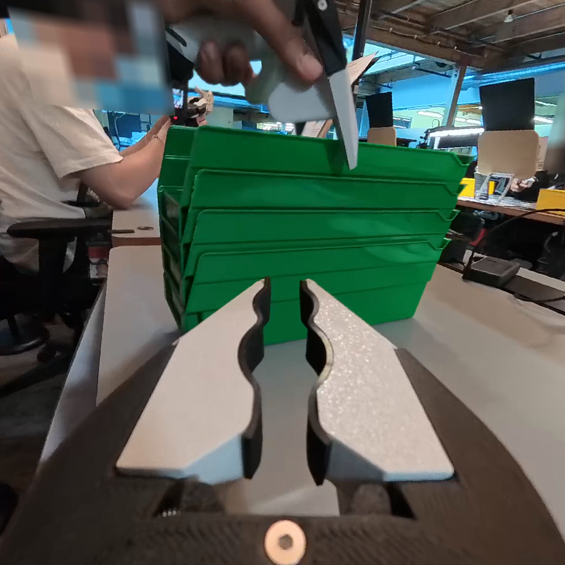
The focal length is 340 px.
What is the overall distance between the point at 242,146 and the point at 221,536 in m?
0.233

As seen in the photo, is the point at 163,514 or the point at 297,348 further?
the point at 297,348

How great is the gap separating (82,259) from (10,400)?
0.707 m

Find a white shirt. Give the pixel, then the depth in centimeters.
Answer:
(29, 152), 83.3 centimeters

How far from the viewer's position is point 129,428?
2.73 inches

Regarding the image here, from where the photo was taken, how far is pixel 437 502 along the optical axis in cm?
5.5

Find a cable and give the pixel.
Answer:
[468,267]

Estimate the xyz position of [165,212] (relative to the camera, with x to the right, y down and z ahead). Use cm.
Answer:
(-10.4, -6.0, 30.9)

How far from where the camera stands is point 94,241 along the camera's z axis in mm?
930

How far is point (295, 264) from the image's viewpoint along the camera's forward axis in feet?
0.983

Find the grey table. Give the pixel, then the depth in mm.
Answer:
(537,409), 268 mm

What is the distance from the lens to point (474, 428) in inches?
2.72

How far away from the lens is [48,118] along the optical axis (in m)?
0.782

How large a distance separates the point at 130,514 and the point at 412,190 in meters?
0.336

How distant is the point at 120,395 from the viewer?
0.253 feet

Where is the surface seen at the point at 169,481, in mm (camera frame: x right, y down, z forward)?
(-21, 37, 60)

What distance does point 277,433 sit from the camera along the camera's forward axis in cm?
22.4

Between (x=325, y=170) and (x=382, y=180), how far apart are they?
0.061 m
